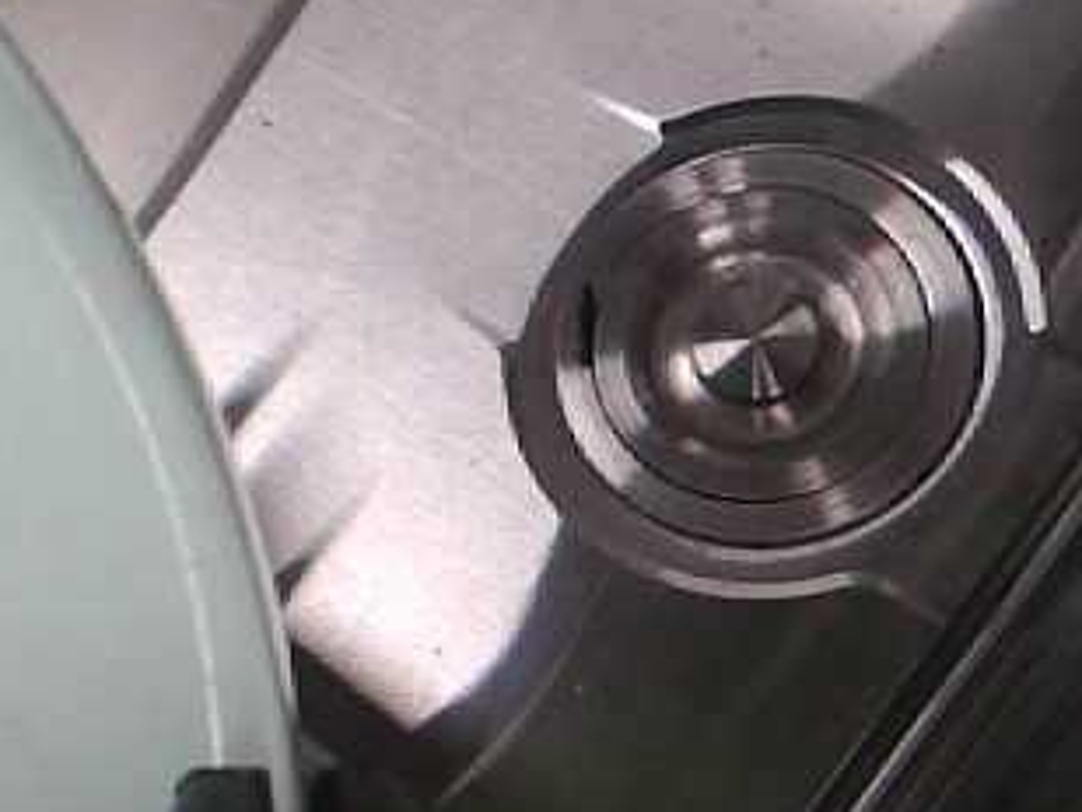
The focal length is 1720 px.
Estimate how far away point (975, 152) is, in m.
0.434
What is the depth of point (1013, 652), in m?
0.401
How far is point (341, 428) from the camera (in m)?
0.481
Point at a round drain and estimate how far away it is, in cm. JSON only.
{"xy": [765, 341], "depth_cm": 44.5}
